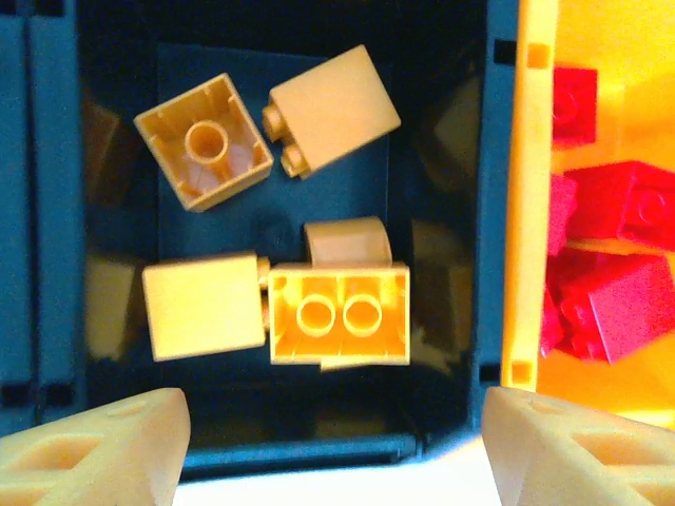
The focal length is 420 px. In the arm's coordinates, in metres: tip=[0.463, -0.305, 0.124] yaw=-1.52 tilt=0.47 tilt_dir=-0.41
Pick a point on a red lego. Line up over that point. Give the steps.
Red lego: at (624, 199)
Spot straight below the gripper: (299, 350)
Gap right in the picture: about 0.128 m
Gap up in the picture: about 0.054 m
Picture right, in the arm's axes = (cos(yaw), sin(yaw)) = (cos(-1.52), sin(-1.52)) = (0.051, -0.999)
Picture up, in the arm's axes = (-sin(yaw), cos(yaw)) = (0.999, 0.051)
Move = gap right * picture right + gap up * picture up = 0.128 * (0.051, -0.999) + 0.054 * (0.999, 0.051) = (0.060, -0.125) m
Goal = tip + move = (0.463, -0.305) + (0.060, -0.125) = (0.523, -0.430) m
Length of the move = sqrt(0.060^2 + (-0.125)^2) = 0.139 m
Lined up before moving (within 0.02 m)? 0.139 >= 0.02, so no
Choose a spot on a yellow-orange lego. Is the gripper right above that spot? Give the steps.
Yellow-orange lego: at (203, 137)
Spot straight below the gripper: (299, 350)
Gap right in the picture: about -0.032 m
Gap up in the picture: about 0.073 m
Picture right, in the arm's axes = (cos(yaw), sin(yaw)) = (cos(-1.52), sin(-1.52)) = (0.051, -0.999)
Picture up, in the arm's axes = (-sin(yaw), cos(yaw)) = (0.999, 0.051)
Move = gap right * picture right + gap up * picture up = -0.032 * (0.051, -0.999) + 0.073 * (0.999, 0.051) = (0.071, 0.036) m
Goal = tip + move = (0.463, -0.305) + (0.071, 0.036) = (0.534, -0.269) m
Length of the move = sqrt(0.071^2 + 0.036^2) = 0.080 m
Lined up (within 0.02 m)? 0.080 >= 0.02, so no
